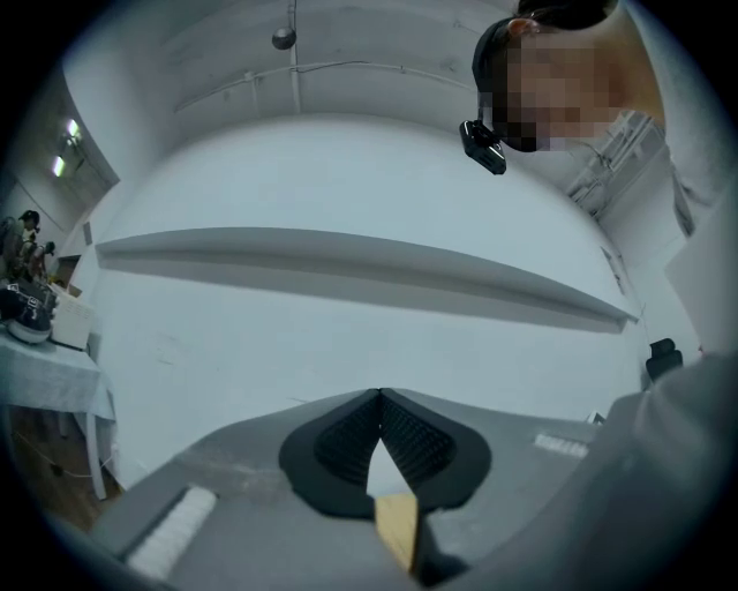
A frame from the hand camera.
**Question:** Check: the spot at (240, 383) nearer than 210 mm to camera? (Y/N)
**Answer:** N

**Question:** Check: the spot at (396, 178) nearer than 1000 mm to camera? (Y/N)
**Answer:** Y

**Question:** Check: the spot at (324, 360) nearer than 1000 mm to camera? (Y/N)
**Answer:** Y

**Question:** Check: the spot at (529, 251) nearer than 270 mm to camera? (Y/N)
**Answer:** N

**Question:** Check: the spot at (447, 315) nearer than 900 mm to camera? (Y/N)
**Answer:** Y

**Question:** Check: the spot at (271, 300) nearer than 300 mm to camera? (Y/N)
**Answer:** N

